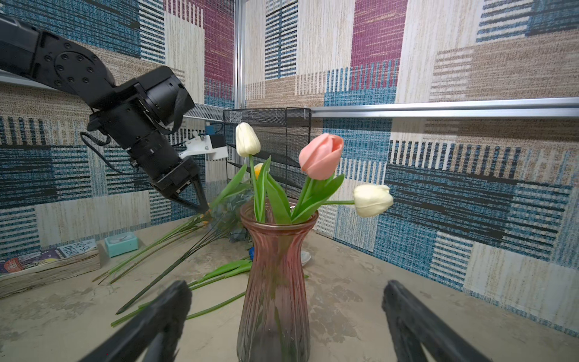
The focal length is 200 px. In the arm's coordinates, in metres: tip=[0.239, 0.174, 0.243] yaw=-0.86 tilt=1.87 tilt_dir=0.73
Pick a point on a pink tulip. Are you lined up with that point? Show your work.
Pink tulip: at (320, 155)
Where the gripper would land, going straight down: below the image
Error right in the image: about 0.027 m
Error up in the image: about 0.088 m
Image right, in the arm's axes = (cos(yaw), sin(yaw)) = (cos(-0.86), sin(-0.86)) = (0.652, -0.758)
Image up, in the arm's axes = (-sin(yaw), cos(yaw)) = (0.758, 0.652)
Move = error right * image right + error up * image up = 0.027 * (0.652, -0.758) + 0.088 * (0.758, 0.652) = (0.084, 0.037) m
Goal = tip + move = (0.239, 0.174) + (0.084, 0.037) = (0.323, 0.211) m
Distance to move = sqrt(0.084^2 + 0.037^2) = 0.092 m
Lined up (within 0.02 m)? 0.092 >= 0.02, so no
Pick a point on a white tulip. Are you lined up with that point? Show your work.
White tulip: at (372, 198)
Where the gripper would land, going straight down: below the image
Error right in the image: about 0.096 m
Error up in the image: about 0.132 m
Image right, in the arm's axes = (cos(yaw), sin(yaw)) = (cos(-0.86), sin(-0.86)) = (0.652, -0.758)
Image up, in the arm's axes = (-sin(yaw), cos(yaw)) = (0.758, 0.652)
Move = error right * image right + error up * image up = 0.096 * (0.652, -0.758) + 0.132 * (0.758, 0.652) = (0.163, 0.013) m
Goal = tip + move = (0.239, 0.174) + (0.163, 0.013) = (0.402, 0.187) m
Distance to move = sqrt(0.163^2 + 0.013^2) = 0.164 m
Lined up (within 0.02 m)? 0.164 >= 0.02, so no
